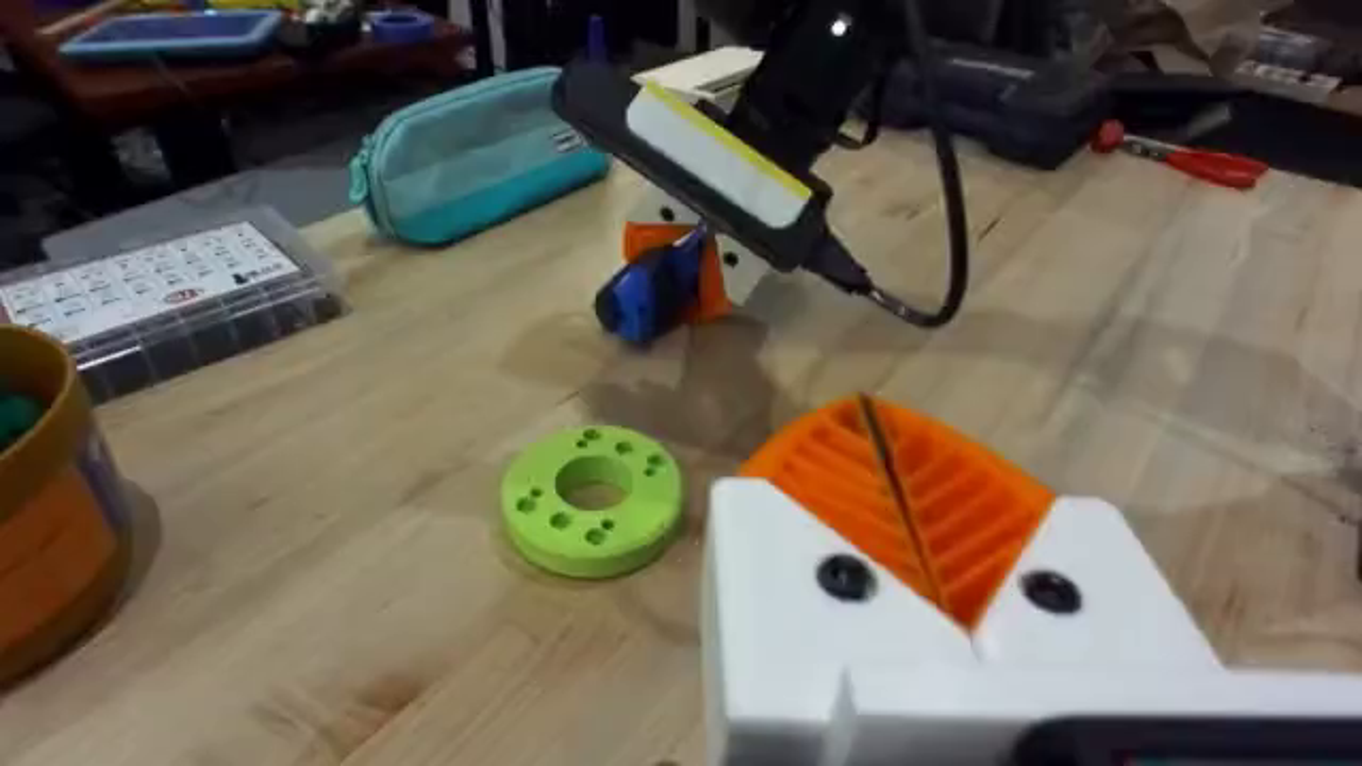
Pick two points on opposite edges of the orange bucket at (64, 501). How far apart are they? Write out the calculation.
Actual size ≈ 12.2 cm
Edges: (64, 350), (64, 650)
Size in pixels = 650 - 350 = 300 px
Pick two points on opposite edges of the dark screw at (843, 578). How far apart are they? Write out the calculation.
Actual size ≈ 1.0 cm
Edges: (818, 578), (873, 578)
Size in pixels = 873 - 818 = 55 px
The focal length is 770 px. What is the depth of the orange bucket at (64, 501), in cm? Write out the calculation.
Distance from the camera = focal length · actual size / size in pixels = 770 · 12.2 / 300 = 31.3 cm
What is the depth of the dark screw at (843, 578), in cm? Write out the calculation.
Distance from the camera = focal length · actual size / size in pixels = 770 · 1.0 / 55 = 14.0 cm
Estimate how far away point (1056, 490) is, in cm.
41.4
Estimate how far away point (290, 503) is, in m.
0.391
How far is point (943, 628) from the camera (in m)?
0.132
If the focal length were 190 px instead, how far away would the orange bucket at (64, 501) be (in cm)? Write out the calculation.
Distance from the camera = focal length · actual size / size in pixels = 190 · 12.2 / 300 = 7.7 cm
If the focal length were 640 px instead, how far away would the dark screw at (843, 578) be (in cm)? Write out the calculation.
Distance from the camera = focal length · actual size / size in pixels = 640 · 1.0 / 55 = 11.6 cm
